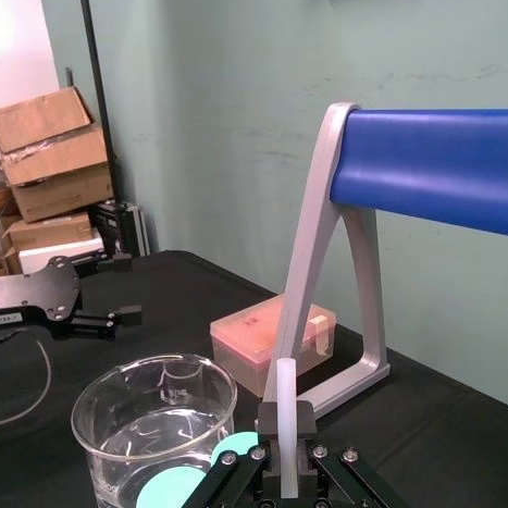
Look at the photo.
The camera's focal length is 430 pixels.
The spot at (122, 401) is 9.7 cm above the work surface.
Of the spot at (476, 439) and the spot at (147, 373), the spot at (147, 373) is higher.
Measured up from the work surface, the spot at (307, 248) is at 17.0 cm.
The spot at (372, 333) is 5.5 cm above the work surface.
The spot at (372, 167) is 23.3 cm above the work surface.
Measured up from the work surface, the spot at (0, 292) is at 13.4 cm.
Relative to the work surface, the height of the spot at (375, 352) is 3.0 cm.
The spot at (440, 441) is 0.0 cm above the work surface.
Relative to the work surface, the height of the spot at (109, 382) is 11.5 cm.
